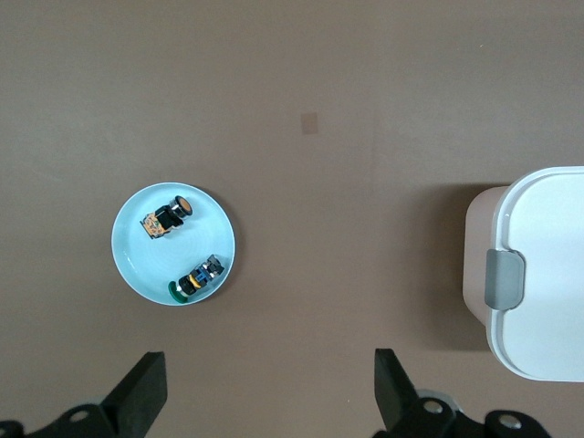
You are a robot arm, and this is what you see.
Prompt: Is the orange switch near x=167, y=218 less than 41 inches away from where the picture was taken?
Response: Yes

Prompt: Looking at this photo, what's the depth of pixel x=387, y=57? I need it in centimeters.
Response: 49.8 centimeters

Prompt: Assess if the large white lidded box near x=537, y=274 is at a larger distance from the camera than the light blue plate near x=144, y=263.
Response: No

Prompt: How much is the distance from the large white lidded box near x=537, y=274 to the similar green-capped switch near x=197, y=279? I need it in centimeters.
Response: 41.9 centimeters

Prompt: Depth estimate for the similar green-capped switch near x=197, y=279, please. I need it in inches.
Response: 19.9 inches

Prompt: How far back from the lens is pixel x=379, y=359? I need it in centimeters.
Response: 14.2 centimeters

